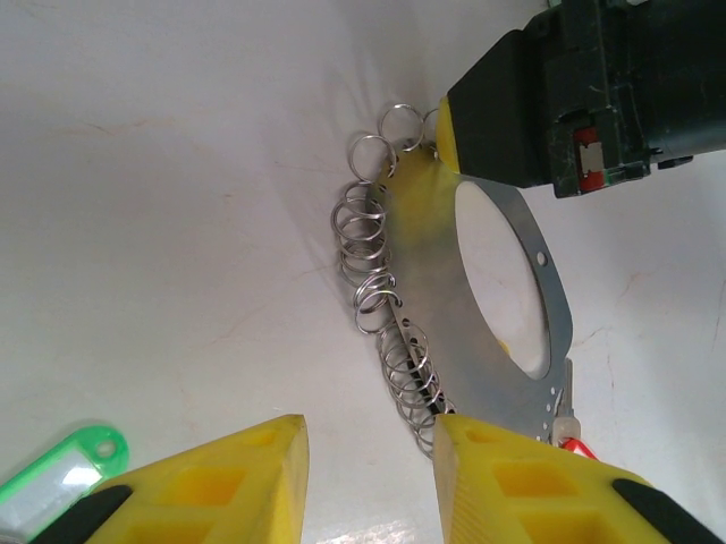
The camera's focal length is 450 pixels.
Estimate the distance that separates pixel (525, 108) and pixel (652, 443). Measure in m. Use a full sentence.
Answer:
The segment joining pixel (525, 108) and pixel (652, 443) has a length of 0.243 metres.
Given pixel (304, 328) and pixel (652, 443), return the one farther from the camera. Use a full sentence.
Answer:
Depth comparison of pixel (304, 328) and pixel (652, 443): the farther is pixel (652, 443).
What's the spatial distance between pixel (583, 297) and pixel (202, 130)? Measure in m. Use a full sentence.
Answer:
Pixel (583, 297) and pixel (202, 130) are 0.234 metres apart.
